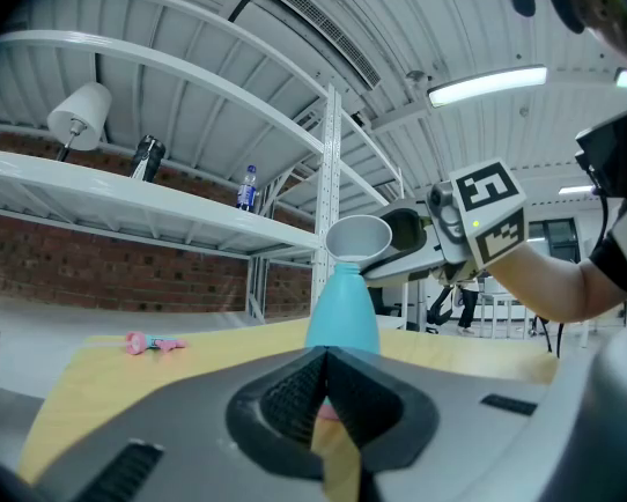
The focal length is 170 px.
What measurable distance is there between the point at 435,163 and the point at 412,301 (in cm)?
226.0

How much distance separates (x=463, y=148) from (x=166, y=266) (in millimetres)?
3516

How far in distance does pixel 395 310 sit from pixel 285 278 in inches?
45.36

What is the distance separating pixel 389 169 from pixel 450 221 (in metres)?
1.42

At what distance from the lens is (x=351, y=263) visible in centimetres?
17.8

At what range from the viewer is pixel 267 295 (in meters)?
1.17

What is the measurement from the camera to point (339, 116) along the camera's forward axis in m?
0.84

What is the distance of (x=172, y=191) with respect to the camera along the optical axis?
12.74 inches

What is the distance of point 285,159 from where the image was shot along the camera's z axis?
801 millimetres

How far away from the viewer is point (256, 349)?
0.850 ft

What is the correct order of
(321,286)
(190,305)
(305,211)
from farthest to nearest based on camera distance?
(305,211) > (190,305) > (321,286)

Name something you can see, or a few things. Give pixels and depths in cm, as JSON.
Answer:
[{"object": "cup", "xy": [359, 240], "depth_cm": 22.3}, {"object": "container", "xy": [341, 309], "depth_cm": 14.8}]

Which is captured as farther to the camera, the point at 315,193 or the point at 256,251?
the point at 315,193

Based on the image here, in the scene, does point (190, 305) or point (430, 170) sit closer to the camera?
point (190, 305)

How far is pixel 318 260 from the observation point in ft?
2.02

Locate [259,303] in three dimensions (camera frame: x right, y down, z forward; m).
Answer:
(-0.331, 0.318, 1.023)

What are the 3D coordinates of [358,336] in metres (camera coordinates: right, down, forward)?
(0.038, 0.075, 0.139)

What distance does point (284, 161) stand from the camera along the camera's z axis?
0.82 meters
